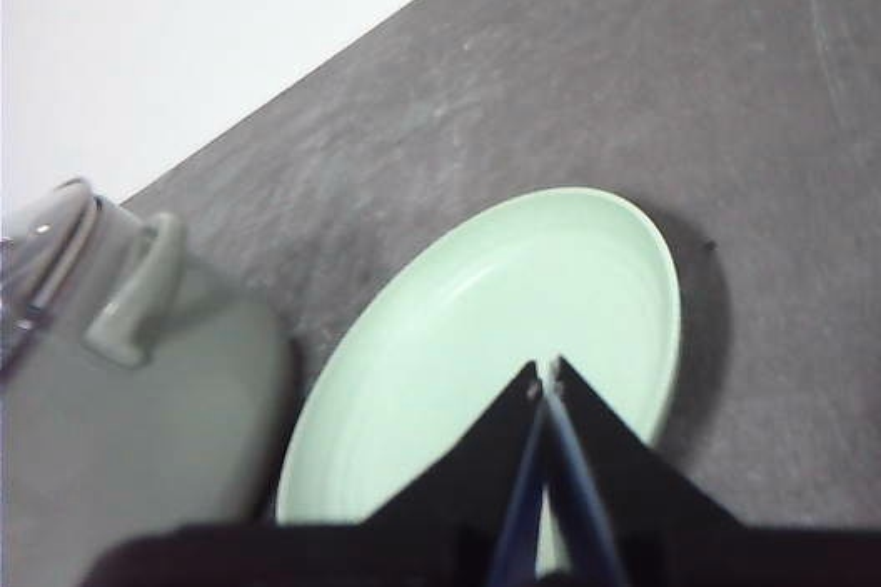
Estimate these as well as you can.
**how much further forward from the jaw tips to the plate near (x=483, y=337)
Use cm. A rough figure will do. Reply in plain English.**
To be level with the plate near (x=483, y=337), the gripper must still advance 20 centimeters.

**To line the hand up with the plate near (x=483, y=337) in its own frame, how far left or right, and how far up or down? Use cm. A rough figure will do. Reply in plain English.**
The alignment correction needed for the plate near (x=483, y=337) in the tool frame is 3 centimeters left and 10 centimeters down.

